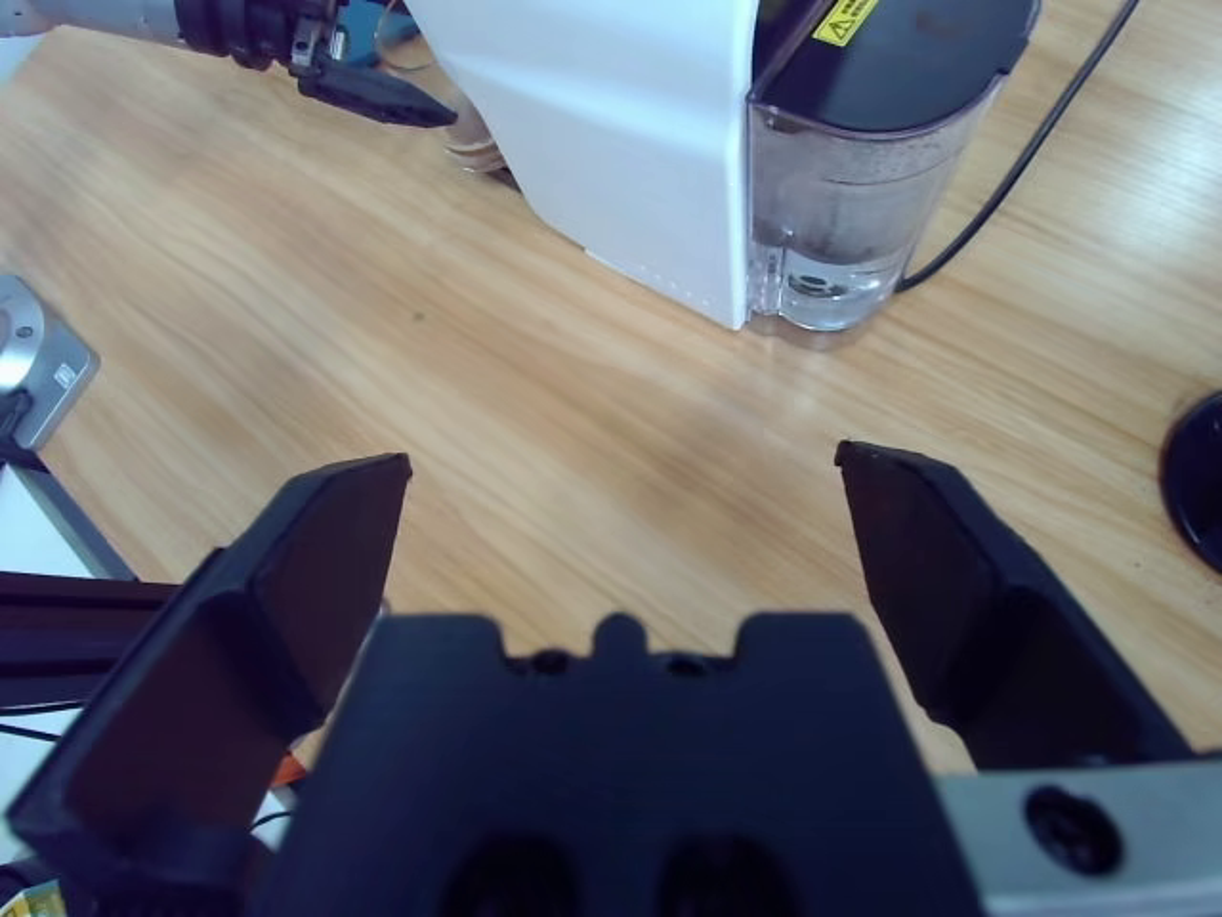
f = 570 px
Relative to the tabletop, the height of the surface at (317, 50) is 0.12 metres.
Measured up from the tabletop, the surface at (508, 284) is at 0.00 metres.
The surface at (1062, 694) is 0.25 metres above the tabletop.
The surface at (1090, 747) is 0.26 metres above the tabletop.
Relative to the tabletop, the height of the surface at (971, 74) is 0.17 metres.
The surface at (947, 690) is 0.24 metres above the tabletop.
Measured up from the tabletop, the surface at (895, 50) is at 0.17 metres.
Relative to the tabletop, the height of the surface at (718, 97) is 0.17 metres.
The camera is 0.33 metres above the tabletop.
